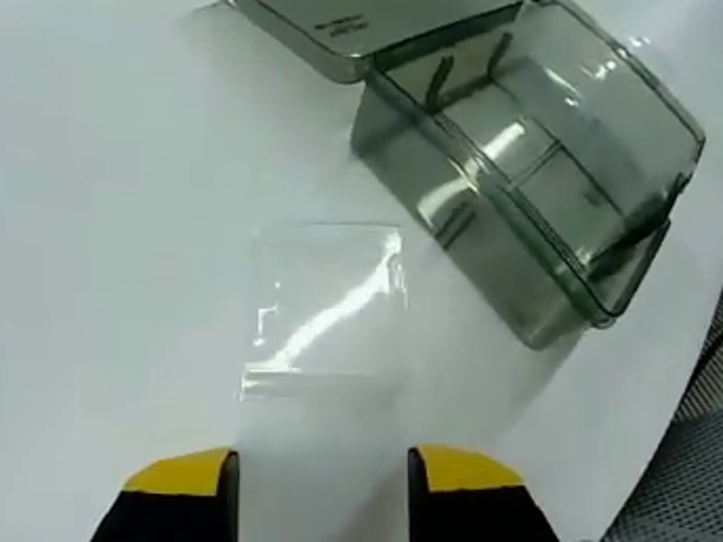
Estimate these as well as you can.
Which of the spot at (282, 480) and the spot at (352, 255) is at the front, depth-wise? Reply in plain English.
The spot at (282, 480) is closer to the camera.
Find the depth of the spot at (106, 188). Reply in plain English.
Roughly 0.145 meters.
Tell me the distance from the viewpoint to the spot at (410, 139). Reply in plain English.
0.139 meters, roughly.
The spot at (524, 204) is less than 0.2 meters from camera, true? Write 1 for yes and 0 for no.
1
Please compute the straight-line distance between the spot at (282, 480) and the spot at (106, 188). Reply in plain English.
It comes to 0.122 meters.
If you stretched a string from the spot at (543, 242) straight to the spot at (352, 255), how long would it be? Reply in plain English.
About 0.067 meters apart.
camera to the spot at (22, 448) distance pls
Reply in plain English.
It's 0.103 meters away.
